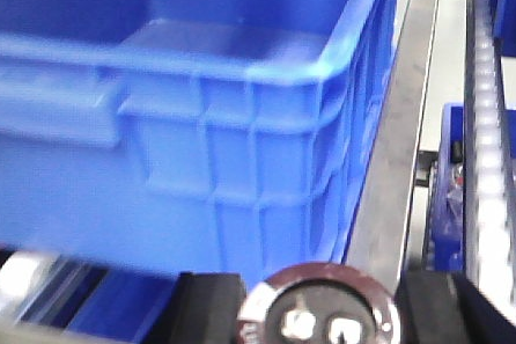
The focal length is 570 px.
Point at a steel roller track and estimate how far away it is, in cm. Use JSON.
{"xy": [484, 166], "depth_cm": 51.5}
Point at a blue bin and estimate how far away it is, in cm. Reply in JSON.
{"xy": [181, 119], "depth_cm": 29.4}
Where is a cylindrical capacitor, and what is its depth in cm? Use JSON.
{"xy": [317, 337], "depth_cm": 9.3}
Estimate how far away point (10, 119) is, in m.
0.301
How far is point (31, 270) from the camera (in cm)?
39.0
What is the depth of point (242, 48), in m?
0.669
